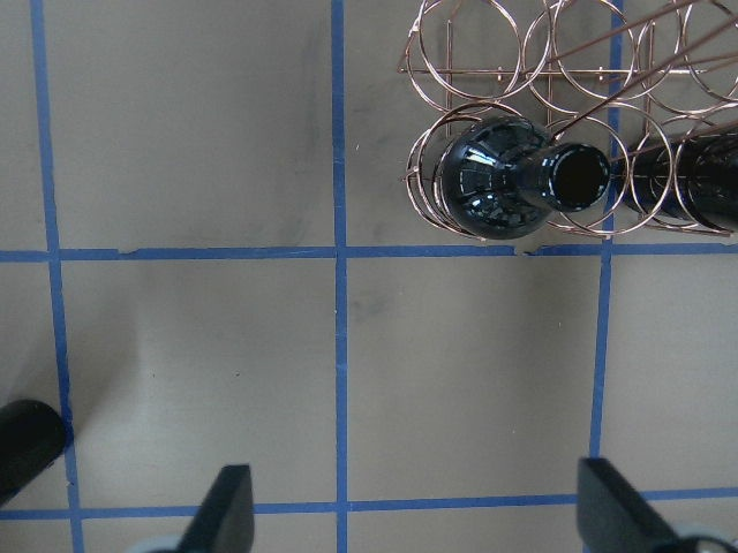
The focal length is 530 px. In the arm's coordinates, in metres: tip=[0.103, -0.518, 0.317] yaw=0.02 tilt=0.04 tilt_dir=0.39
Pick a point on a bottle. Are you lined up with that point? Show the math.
Bottle: at (503, 173)
Going straight down, the gripper lands at: (372, 314)
Offset right in the image: about 0.062 m
Offset up in the image: about 0.102 m
Image right, in the arm's axes = (cos(yaw), sin(yaw)) = (cos(0.02), sin(0.02)) = (1.000, 0.020)
Image up, in the arm's axes = (-sin(yaw), cos(yaw)) = (-0.020, 1.000)
Move = offset right * image right + offset up * image up = 0.062 * (1.000, 0.020) + 0.102 * (-0.020, 1.000) = (0.060, 0.103) m
Target = tip + move = (0.103, -0.518) + (0.060, 0.103) = (0.163, -0.415) m
Length of the move = sqrt(0.060^2 + 0.103^2) = 0.119 m
Lined up (within 0.02 m)? 0.119 >= 0.02, so no
